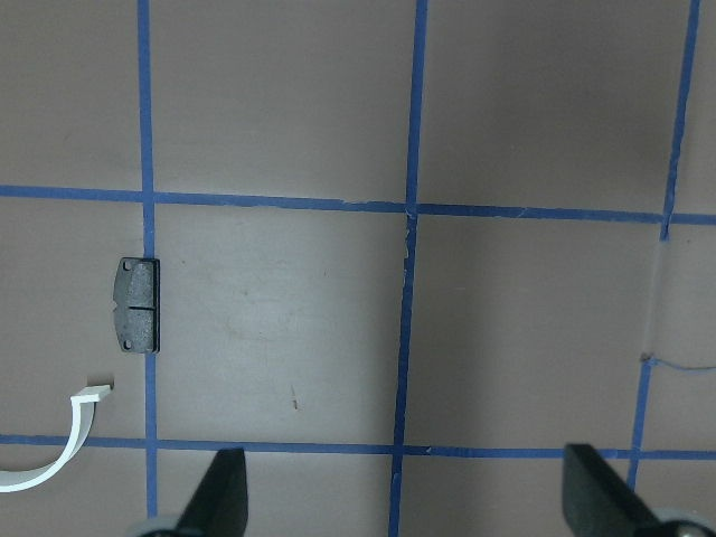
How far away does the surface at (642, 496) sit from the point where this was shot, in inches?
~20.9 inches

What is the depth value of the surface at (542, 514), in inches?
~20.9 inches

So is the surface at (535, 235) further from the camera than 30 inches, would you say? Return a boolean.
False

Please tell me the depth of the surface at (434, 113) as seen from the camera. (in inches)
~18.3 inches

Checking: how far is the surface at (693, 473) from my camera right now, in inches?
~20.9 inches

